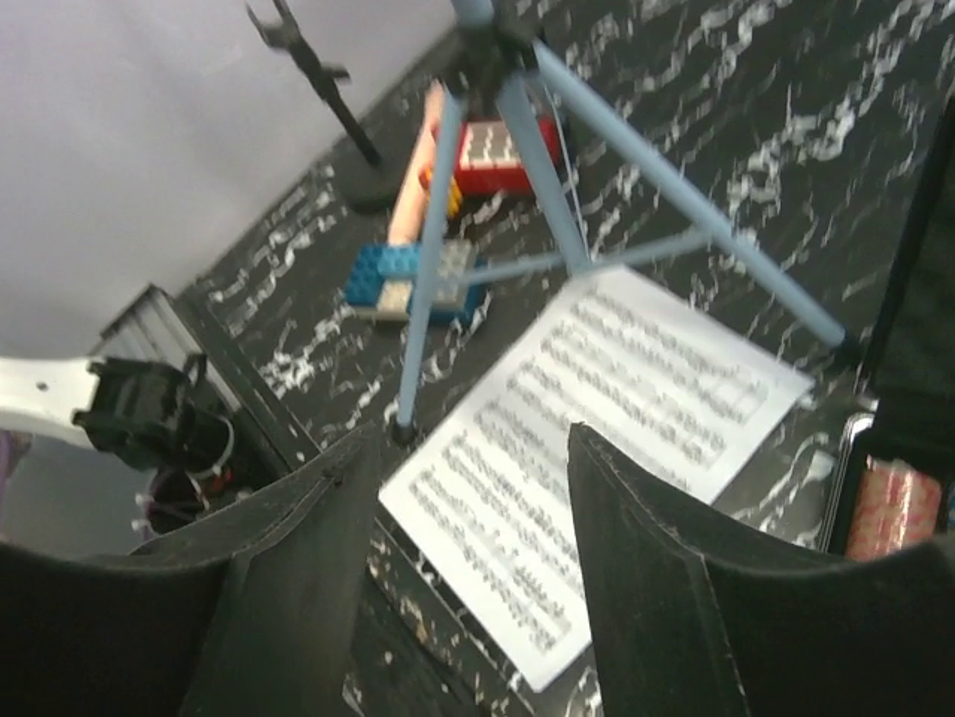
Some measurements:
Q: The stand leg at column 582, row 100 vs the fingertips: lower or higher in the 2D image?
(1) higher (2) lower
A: (1)
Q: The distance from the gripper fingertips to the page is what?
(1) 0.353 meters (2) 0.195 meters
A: (1)
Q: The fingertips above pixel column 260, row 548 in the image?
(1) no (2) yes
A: (2)
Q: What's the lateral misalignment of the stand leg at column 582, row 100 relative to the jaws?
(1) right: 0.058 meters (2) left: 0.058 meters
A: (1)
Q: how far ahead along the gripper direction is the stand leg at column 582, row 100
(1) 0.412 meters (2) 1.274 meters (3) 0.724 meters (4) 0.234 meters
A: (4)
